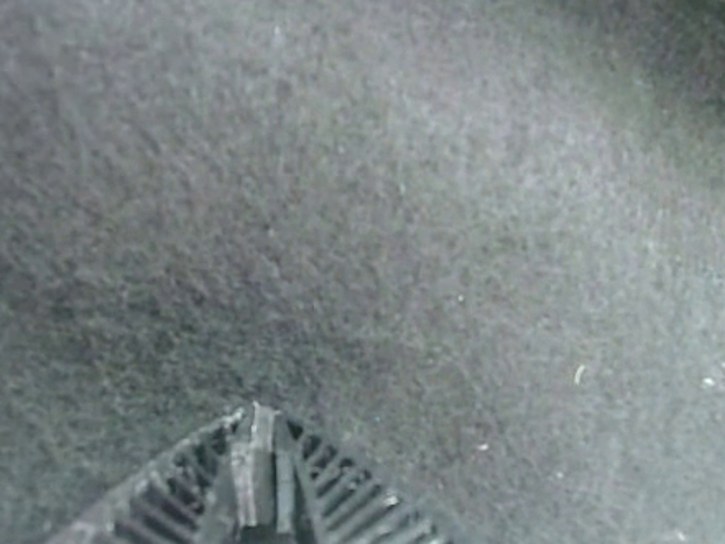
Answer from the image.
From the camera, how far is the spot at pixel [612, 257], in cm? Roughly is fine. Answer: 12 cm
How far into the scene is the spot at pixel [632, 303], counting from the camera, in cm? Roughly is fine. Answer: 13 cm
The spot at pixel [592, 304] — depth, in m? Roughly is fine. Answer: 0.12 m
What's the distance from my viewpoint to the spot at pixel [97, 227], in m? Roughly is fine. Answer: 0.11 m
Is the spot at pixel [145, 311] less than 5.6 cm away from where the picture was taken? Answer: no
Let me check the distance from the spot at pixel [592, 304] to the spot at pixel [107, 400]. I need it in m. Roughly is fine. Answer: 0.08 m
